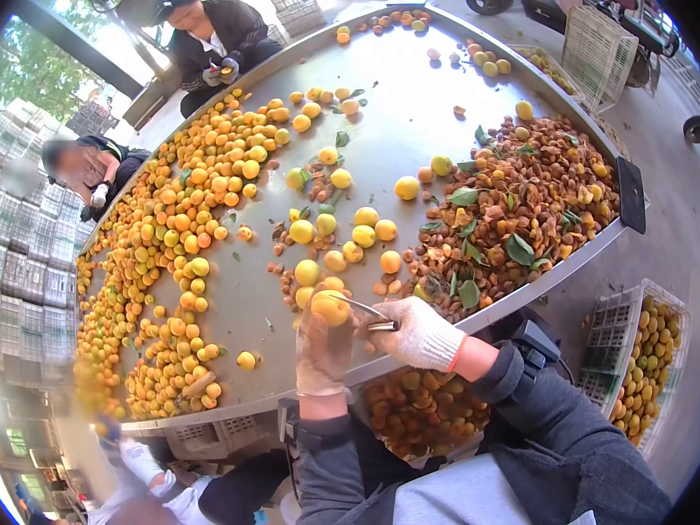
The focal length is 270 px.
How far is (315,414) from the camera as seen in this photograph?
320 mm

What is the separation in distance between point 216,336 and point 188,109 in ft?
3.220

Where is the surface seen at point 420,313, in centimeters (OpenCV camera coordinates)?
(8.1, 5.8, 29.7)

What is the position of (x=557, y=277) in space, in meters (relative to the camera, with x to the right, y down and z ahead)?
(0.352, 0.024, 0.356)

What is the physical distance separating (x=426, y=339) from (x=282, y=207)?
0.462m

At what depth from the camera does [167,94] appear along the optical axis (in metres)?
2.302

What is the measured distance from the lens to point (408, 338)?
281mm

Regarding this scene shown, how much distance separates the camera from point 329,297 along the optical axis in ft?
1.007

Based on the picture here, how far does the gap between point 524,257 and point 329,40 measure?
3.187 feet

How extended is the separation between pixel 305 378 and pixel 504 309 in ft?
1.004

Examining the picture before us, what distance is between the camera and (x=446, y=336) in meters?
0.279

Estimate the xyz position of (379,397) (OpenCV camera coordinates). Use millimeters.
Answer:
(72, 324, 589)

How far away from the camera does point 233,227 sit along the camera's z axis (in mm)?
639

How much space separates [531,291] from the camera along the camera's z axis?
1.173 feet

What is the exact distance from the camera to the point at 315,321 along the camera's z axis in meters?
0.305

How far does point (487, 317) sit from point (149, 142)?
9.393ft

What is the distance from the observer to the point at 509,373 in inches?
10.12
